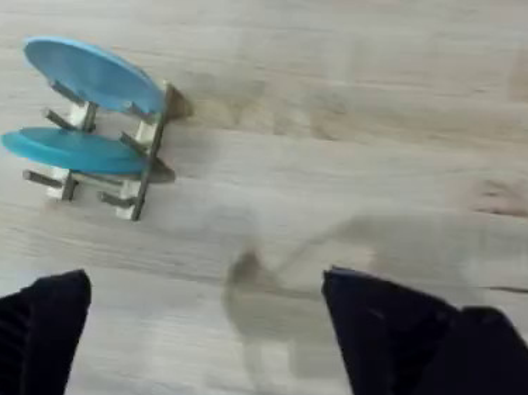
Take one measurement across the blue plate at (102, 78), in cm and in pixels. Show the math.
Actual span ~ 10.9 cm
Opposite edges: (25, 44), (163, 105)
Span in the image = sqrt((163 - 25)**2 + (105 - 44)**2) = 151 px
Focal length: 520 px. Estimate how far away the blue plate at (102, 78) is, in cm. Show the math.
Distance = focal length * actual span / span in the image = 520 * 10.9 / 151 = 37.5 cm
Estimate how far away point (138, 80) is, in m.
0.373
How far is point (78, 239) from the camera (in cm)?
47.6
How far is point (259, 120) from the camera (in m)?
0.446
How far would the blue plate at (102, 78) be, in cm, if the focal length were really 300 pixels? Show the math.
Distance = focal length * actual span / span in the image = 300 * 10.9 / 151 = 21.7 cm
